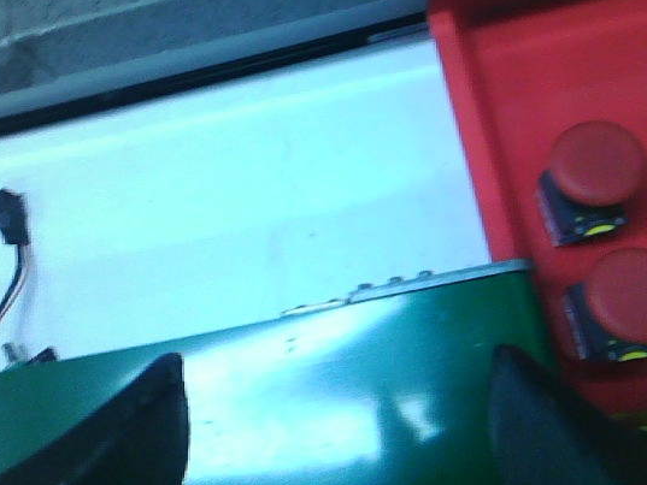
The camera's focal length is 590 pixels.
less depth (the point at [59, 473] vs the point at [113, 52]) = The point at [59, 473]
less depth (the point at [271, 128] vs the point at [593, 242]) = The point at [593, 242]
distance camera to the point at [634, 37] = 33 centimetres
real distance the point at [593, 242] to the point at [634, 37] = 12 centimetres
